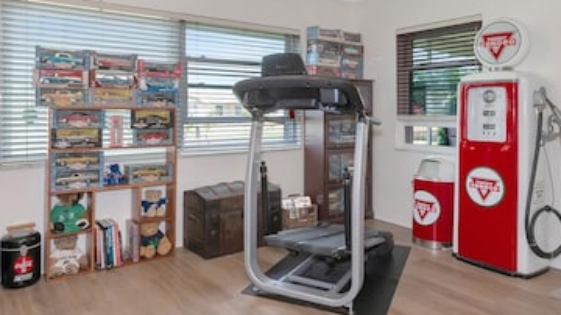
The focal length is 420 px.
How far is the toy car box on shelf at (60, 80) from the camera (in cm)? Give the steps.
Endpoints: (34, 77), (88, 79)
Physical span ≈ 41.3 cm
Apparent span = √((88 - 34)² + (79 - 77)²) = 54 px
Depth = focal length · physical span / apparent span = 420 · 41.3 / 54 = 321.2 cm
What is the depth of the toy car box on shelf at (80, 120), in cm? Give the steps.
Endpoints: (52, 118), (103, 119)
Physical span ≈ 40.4 cm
Apparent span = √((103 - 52)² + (119 - 118)²) = 51 px
Depth = focal length · physical span / apparent span = 420 · 40.4 / 51 = 332.7 cm
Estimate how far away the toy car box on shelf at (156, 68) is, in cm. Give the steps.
Endpoints: (137, 67), (181, 70)
Physical span ≈ 38.8 cm
Apparent span = √((181 - 137)² + (70 - 67)²) = 44 px
Depth = focal length · physical span / apparent span = 420 · 38.8 / 44 = 370.4 cm
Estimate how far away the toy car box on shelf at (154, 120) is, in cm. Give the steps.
Endpoints: (130, 119), (173, 118)
Physical span ≈ 37.6 cm
Apparent span = √((173 - 130)² + (119 - 118)²) = 43 px
Depth = focal length · physical span / apparent span = 420 · 37.6 / 43 = 367.3 cm
